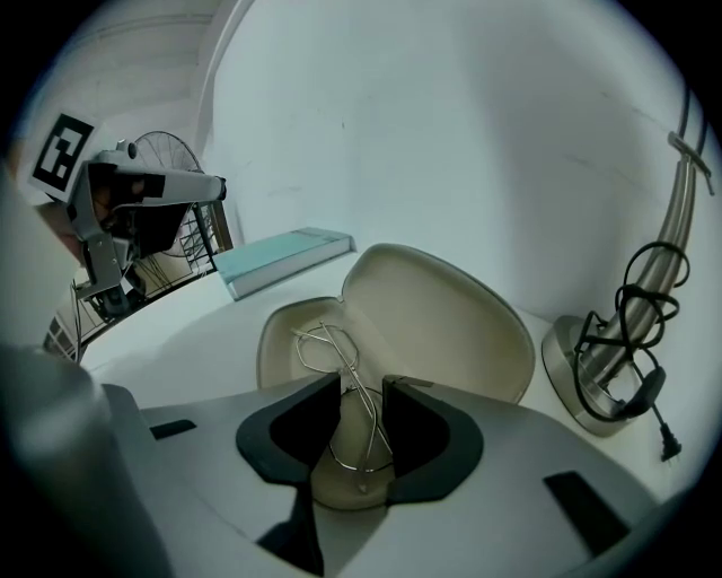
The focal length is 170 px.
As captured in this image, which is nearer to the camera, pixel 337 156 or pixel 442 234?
pixel 442 234

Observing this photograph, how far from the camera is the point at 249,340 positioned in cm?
15.7

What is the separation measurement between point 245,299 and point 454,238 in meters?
0.308

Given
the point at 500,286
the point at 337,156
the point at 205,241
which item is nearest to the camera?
the point at 500,286

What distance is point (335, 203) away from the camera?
339 millimetres

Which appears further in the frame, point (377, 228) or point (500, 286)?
point (377, 228)

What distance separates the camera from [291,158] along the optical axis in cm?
36.9

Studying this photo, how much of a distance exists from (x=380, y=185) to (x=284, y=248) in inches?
7.88

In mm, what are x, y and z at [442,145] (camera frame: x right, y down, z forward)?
(105, -190, 172)

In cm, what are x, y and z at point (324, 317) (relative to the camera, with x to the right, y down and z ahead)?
(-3.6, 2.6, 15.9)

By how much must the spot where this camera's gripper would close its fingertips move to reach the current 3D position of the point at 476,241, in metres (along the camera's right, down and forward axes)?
(0.160, -0.119, 0.093)

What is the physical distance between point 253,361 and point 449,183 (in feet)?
1.002

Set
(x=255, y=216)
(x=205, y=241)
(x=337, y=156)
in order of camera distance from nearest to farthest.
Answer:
1. (x=337, y=156)
2. (x=255, y=216)
3. (x=205, y=241)

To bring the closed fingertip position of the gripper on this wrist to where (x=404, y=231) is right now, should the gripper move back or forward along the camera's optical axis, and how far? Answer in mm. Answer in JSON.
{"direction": "forward", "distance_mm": 161}

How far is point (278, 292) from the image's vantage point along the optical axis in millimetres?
229

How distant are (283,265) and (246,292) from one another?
70 mm

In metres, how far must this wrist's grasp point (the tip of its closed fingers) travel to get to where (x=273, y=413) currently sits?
0.059

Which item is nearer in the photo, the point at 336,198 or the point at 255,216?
the point at 336,198

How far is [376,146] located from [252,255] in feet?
0.919

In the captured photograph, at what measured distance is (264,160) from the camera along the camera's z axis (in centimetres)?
46.0

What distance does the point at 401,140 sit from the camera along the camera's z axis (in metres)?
0.201

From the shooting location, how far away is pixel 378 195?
268mm

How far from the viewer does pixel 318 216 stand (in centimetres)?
39.1

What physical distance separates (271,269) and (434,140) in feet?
0.969

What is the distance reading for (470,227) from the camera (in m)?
0.198

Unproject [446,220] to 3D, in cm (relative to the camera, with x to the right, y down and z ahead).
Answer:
(11.8, -9.7, 21.7)

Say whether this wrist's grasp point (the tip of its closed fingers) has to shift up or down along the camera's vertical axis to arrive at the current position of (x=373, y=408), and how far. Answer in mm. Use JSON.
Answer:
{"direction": "down", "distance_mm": 36}
